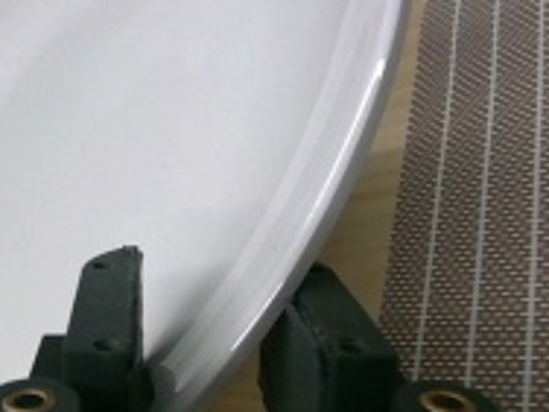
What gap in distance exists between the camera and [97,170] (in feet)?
0.59

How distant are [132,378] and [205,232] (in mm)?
61

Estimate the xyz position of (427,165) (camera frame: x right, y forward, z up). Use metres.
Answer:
(0.046, 0.210, 0.012)

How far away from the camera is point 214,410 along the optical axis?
196mm

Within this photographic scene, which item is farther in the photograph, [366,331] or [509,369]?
[509,369]

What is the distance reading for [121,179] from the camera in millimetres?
171

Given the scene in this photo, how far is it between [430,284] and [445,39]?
97mm

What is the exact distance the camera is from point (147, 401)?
81 mm

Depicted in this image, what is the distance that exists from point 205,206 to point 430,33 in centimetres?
14.0

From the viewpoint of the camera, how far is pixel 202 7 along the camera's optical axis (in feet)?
0.57

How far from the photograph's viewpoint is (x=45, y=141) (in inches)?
7.85

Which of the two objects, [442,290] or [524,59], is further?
[524,59]

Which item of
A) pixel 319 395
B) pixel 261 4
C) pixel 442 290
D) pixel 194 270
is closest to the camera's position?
pixel 319 395

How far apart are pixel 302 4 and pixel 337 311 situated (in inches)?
2.90

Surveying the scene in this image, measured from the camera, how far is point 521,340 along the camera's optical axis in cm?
16.3

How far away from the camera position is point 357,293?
19.6cm

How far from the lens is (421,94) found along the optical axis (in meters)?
0.23

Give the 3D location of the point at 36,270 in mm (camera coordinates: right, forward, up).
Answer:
(-70, 176, -19)

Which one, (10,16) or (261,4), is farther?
(10,16)

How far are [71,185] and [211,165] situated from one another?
0.06m

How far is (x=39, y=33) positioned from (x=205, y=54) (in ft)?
0.28

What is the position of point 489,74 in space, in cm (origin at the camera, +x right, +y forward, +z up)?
(6.5, 21.9, 4.0)

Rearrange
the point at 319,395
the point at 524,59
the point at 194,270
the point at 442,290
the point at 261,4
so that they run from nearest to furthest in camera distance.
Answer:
the point at 319,395, the point at 194,270, the point at 261,4, the point at 442,290, the point at 524,59
